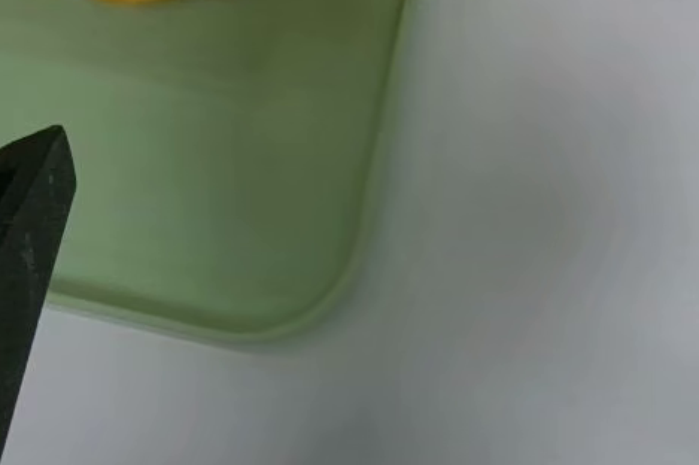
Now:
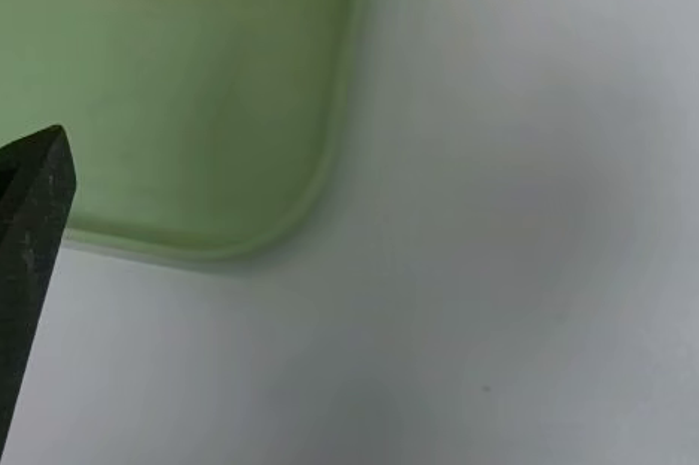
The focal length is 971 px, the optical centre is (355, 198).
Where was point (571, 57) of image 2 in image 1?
[592, 160]
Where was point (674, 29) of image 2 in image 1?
[690, 137]
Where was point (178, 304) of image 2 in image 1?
[211, 381]
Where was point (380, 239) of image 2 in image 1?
[407, 326]
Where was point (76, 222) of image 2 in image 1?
[116, 298]
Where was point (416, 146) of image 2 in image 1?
[443, 239]
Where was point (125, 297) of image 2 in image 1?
[161, 372]
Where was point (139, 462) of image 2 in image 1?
out of view
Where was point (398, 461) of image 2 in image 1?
out of view
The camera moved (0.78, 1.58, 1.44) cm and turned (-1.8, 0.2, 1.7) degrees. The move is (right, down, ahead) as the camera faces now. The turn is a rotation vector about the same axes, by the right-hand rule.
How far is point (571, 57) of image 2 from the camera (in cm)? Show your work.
In image 1: (592, 160)
Lens distortion: small
Without the rotation = (592, 160) rotated by (1.8, -0.2, -1.7) degrees = (587, 122)
Parallax in y = 122 − 57 = 65 px
Pixels from centre = 122 − 198 = -76 px
Depth = (focal length × move down − pixels from centre × move ahead) ÷ parallax = (971 × 1.58 − (-76) × 1.44) ÷ 65 = (1534.18 − (-109.44)) ÷ 65 = 1643.62 ÷ 65 = 25.3 cm
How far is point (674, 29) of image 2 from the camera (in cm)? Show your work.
In image 1: (690, 137)
Lens distortion: small
Without the rotation = (690, 137) rotated by (1.8, -0.2, -1.7) degrees = (685, 97)
Parallax in y = 97 − 29 = 68 px
Pixels from centre = 97 − 198 = -101 px
Depth = (focal length × move down − pixels from centre × move ahead) ÷ parallax = (971 × 1.58 − (-101) × 1.44) ÷ 68 = (1534.18 − (-145.44)) ÷ 68 = 1679.62 ÷ 68 = 24.7 cm
